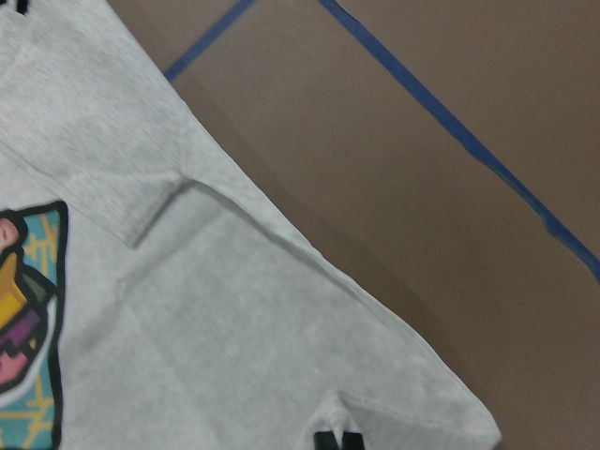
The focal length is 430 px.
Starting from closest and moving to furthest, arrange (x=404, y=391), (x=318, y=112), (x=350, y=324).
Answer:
(x=404, y=391)
(x=350, y=324)
(x=318, y=112)

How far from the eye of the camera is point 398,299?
278mm

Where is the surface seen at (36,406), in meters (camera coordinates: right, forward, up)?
(-0.186, 0.302, -0.128)

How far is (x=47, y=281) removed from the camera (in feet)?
1.03

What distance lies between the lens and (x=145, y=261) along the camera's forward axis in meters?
0.30

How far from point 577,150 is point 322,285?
0.18 meters

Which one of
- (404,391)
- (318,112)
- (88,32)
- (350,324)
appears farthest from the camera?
(88,32)

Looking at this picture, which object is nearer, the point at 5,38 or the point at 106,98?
the point at 106,98

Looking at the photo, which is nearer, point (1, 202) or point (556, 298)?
point (556, 298)

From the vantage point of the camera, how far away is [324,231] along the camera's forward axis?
291mm

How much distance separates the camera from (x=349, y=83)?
0.30 m

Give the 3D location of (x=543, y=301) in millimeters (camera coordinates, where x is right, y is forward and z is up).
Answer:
(147, 262, -47)

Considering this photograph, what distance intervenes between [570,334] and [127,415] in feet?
0.93

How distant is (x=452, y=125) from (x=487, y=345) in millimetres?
141

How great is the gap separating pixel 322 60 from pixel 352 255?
0.14m

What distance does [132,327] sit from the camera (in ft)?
0.98

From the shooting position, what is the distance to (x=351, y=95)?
11.70 inches

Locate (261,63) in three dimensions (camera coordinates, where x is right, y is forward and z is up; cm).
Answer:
(-2.9, 31.2, 11.5)

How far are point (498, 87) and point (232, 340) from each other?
238mm

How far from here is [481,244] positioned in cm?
27.2

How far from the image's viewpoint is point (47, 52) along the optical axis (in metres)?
0.34

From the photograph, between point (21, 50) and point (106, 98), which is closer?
point (106, 98)

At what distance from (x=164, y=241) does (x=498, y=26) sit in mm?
267
